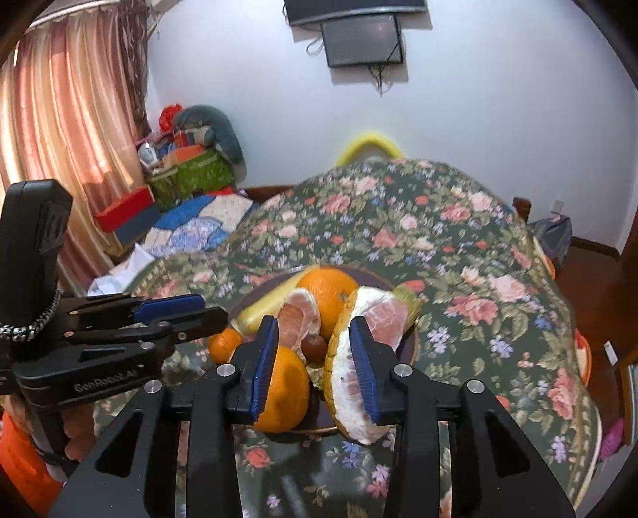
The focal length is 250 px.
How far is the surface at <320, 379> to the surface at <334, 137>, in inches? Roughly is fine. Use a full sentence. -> The estimated distance from the surface at <334, 137> to the surface at <320, 379> is 55 inches.
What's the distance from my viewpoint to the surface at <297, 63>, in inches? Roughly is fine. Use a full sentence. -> Seen from the camera, the surface at <297, 63> lies at a depth of 42 inches.
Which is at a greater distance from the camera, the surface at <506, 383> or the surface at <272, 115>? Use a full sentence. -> Of the surface at <506, 383> and the surface at <272, 115>, the one with the larger depth is the surface at <272, 115>.
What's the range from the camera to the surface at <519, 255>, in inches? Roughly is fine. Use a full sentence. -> From where the picture was taken, the surface at <519, 255> is about 12 inches away.
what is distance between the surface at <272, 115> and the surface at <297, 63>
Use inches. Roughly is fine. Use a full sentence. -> The real-world distance between the surface at <272, 115> and the surface at <297, 63> is approximately 15 inches.
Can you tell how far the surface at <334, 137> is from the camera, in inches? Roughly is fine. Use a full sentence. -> The estimated depth of the surface at <334, 137> from the camera is 51 inches.
